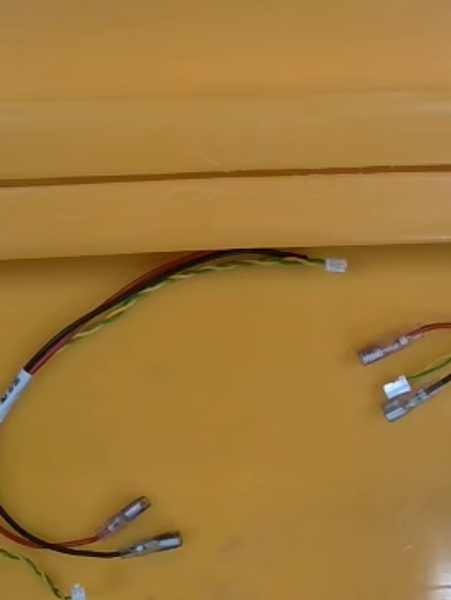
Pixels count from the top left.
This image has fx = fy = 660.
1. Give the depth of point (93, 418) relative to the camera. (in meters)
Approximately 0.217 meters.
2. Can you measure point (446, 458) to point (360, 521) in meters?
Estimated: 0.038 meters.
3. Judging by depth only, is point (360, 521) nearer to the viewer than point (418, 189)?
no
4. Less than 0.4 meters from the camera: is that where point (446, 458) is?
yes
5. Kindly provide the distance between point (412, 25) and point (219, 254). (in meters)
Roughly 0.086 meters in a straight line.
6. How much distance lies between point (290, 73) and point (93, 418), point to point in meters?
Straight line: 0.124 meters.
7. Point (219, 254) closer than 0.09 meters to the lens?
no
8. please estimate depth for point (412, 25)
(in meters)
Depth: 0.202 meters.
